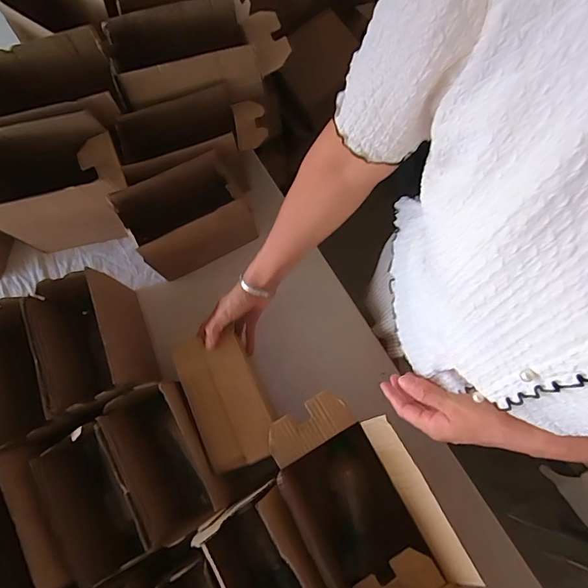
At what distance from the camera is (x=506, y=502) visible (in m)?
1.380

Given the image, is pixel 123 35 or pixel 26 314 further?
pixel 123 35

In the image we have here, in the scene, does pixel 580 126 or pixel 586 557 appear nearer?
pixel 580 126

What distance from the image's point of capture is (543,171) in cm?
21.5

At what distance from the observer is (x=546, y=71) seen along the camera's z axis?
7.85 inches

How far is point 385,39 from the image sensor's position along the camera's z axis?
0.851 feet

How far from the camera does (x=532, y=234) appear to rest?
0.240m

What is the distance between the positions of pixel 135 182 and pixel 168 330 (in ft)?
0.896

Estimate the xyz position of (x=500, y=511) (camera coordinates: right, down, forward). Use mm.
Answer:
(676, 714, 1369)

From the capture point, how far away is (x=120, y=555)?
621 millimetres

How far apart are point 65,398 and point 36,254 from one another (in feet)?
1.221

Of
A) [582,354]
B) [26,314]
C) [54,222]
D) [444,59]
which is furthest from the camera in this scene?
[54,222]

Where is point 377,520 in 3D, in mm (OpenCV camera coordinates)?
(133, 362, 668)

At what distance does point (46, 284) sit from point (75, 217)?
137mm

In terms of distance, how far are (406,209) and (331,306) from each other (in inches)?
11.79

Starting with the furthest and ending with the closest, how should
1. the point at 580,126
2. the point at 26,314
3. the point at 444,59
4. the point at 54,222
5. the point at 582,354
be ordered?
the point at 54,222 > the point at 26,314 > the point at 582,354 > the point at 444,59 > the point at 580,126

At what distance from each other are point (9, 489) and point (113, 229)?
45.8cm

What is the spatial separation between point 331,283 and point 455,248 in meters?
0.465

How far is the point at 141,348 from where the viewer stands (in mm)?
704

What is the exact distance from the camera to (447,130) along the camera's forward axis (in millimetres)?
262

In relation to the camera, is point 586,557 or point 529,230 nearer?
point 529,230

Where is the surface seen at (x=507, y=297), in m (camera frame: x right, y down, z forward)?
(0.144, 0.002, 0.280)

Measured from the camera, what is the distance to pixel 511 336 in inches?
11.86
